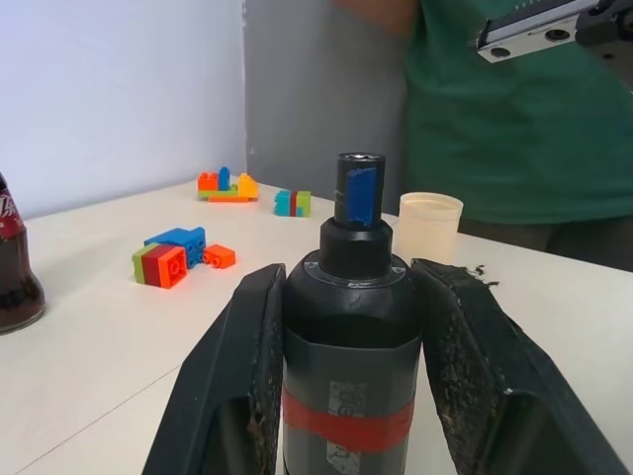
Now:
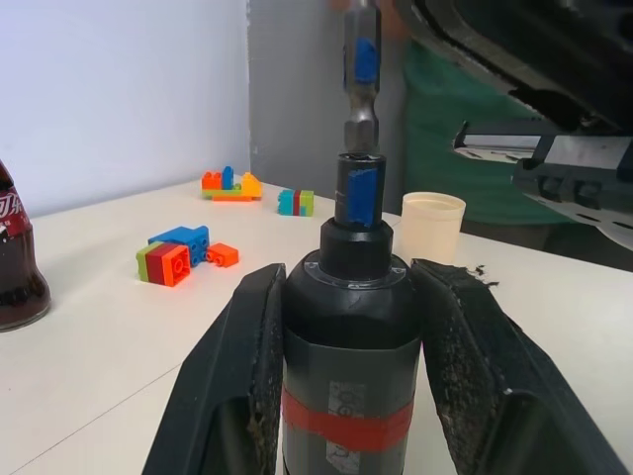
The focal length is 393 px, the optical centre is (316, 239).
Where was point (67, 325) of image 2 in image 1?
[62, 328]
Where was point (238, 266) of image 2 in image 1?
[235, 268]
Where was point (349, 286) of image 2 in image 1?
moved
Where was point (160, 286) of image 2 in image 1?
[157, 288]
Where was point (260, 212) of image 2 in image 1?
[257, 213]
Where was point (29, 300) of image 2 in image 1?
[23, 303]
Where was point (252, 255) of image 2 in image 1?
[249, 257]
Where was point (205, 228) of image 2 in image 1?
[201, 229]
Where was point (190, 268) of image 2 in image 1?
[186, 270]
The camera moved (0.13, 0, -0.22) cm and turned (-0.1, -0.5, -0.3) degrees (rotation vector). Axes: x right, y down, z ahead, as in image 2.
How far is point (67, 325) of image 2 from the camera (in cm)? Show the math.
Match in image 1: (62, 328)
Lens distortion: small
With the camera's turn undone = (62, 328) rotated by (0.1, 0.5, 0.3) degrees = (66, 325)
Parallax in x = 66 - 67 = -1 px, too small to triangulate
Estimated depth ≈ 33.2 cm
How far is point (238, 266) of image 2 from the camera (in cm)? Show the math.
Match in image 1: (235, 268)
Lens distortion: small
With the camera's turn undone = (235, 268) rotated by (0.1, 0.5, 0.3) degrees = (238, 267)
Parallax in y = 267 - 266 = 1 px, too small to triangulate
Estimated depth ≈ 44.2 cm
